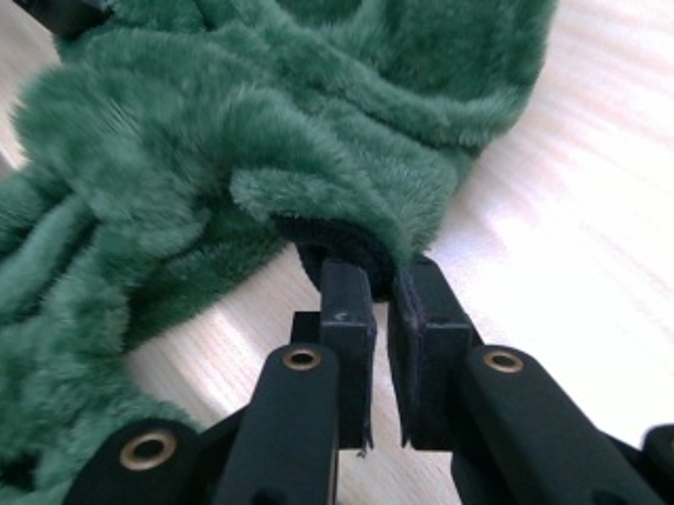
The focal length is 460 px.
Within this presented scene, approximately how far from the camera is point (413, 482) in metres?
0.123

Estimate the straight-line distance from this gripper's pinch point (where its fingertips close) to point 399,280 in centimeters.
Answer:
2.3

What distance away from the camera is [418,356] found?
0.243ft

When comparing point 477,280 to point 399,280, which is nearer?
point 399,280

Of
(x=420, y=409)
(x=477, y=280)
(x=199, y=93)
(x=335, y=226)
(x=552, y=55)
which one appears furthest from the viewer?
(x=552, y=55)

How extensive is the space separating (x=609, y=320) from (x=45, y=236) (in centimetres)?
16.0

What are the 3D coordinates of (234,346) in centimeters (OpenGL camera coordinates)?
(-3.1, -2.9, -14.0)

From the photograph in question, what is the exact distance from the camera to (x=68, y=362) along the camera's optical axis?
10.0 cm

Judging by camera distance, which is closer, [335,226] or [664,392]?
[335,226]

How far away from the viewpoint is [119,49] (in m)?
0.117

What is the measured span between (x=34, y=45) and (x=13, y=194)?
0.106 meters

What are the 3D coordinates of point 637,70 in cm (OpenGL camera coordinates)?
(11.5, 7.0, -17.6)

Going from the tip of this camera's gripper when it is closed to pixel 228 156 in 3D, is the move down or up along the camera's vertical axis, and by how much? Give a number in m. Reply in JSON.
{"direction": "up", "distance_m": 0.029}

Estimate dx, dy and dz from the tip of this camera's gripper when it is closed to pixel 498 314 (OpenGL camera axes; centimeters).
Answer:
(4.2, -1.3, -2.8)

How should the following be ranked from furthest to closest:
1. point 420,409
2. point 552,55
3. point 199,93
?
1. point 552,55
2. point 199,93
3. point 420,409

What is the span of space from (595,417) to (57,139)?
155 millimetres

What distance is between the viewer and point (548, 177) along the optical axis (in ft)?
0.520

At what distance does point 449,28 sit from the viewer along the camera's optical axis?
130 millimetres

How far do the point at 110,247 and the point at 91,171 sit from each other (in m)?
0.019

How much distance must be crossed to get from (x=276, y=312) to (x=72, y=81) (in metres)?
0.083

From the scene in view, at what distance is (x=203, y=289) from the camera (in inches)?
5.52

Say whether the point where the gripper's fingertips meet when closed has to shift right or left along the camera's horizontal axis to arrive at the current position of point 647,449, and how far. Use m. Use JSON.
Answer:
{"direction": "right", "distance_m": 0.030}

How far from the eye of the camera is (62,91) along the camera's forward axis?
4.25 inches

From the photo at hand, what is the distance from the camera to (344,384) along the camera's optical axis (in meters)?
0.074

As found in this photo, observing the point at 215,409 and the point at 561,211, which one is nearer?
the point at 215,409

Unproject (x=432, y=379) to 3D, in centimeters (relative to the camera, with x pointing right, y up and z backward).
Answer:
(1.5, -2.1, -7.4)

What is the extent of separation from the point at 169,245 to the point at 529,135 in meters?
0.130
